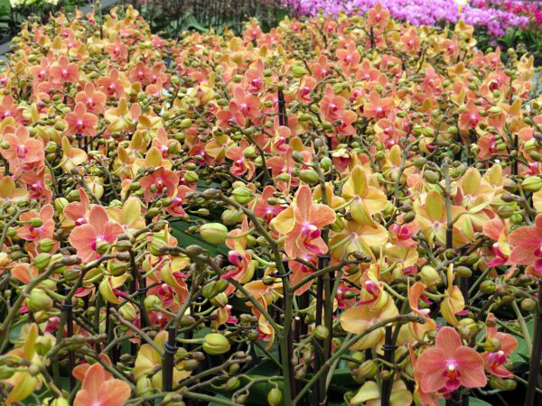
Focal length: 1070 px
How far should the jaws open to grab the pink orchid flower near (450, 364)? Write numbers in words. seven centimetres
For the peach orchid bloom near (303, 225), is its width over 4.5 centimetres? Write 1 for yes and 0 for no. 1
Say how far the pink orchid flower near (450, 364) is from the black plastic stake near (70, 334). Write numbers in words. forty-two centimetres
